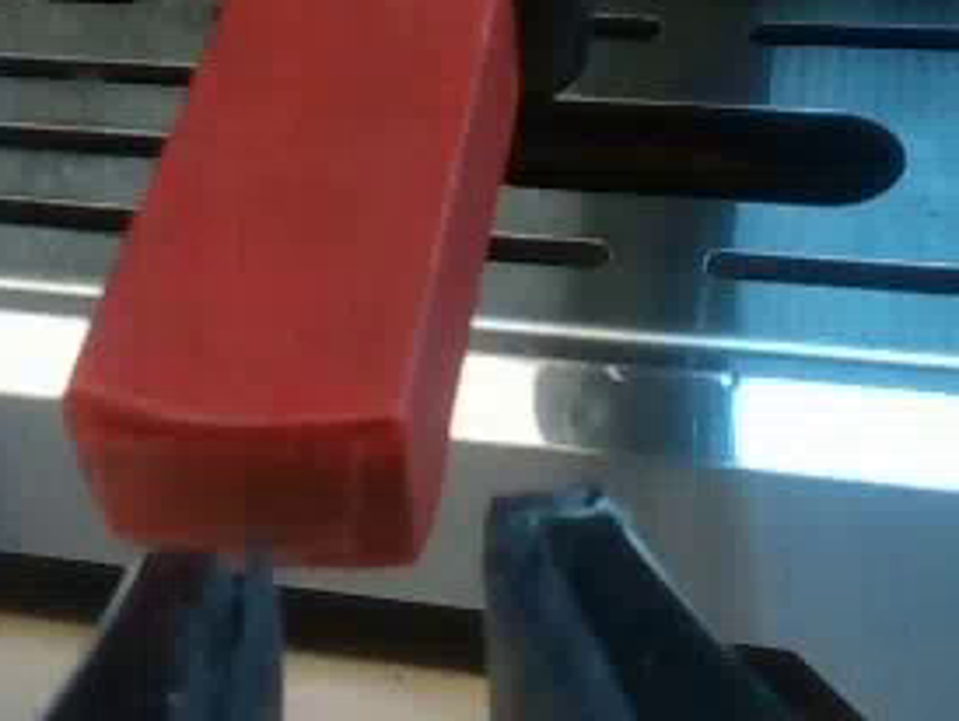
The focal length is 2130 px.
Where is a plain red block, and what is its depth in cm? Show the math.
Location: (274, 355)
Edge pixels: (145, 201), (481, 269)
Size in the image = sqrt((481 - 145)^2 + (269 - 201)^2) = 343 px
True size: about 2.2 cm
Distance from the camera = focal length * true size / size in the image = 2130 * 2.2 / 343 = 13.7 cm
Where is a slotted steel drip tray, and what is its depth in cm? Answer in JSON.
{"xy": [957, 187], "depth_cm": 26.7}
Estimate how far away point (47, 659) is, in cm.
30.2
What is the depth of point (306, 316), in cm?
12.7
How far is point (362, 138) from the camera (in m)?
0.138
